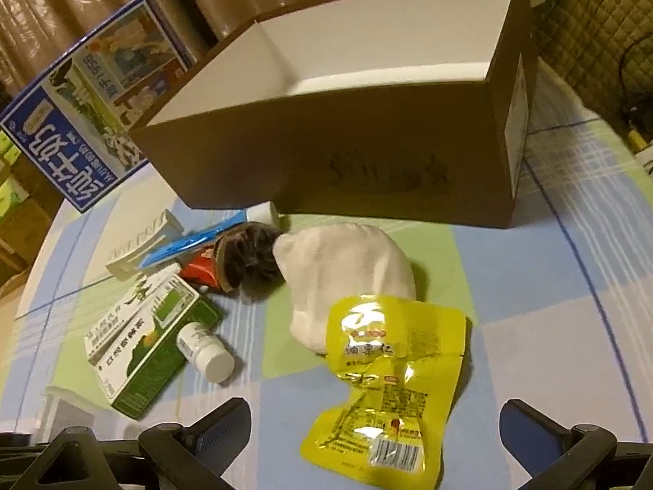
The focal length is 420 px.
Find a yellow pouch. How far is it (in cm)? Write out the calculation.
Position in the image: (396, 349)
Endpoints: (365, 482), (404, 299)
Apparent span = sqrt((404 - 365)**2 + (482 - 299)**2) = 187 px
True span ~ 10.8 cm
Distance = focal length * true span / apparent span = 420 * 10.8 / 187 = 24.3 cm
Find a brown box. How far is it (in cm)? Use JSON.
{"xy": [386, 99], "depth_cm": 22.2}
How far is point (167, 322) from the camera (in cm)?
30.4
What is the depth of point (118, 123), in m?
0.488
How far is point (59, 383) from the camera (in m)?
0.361
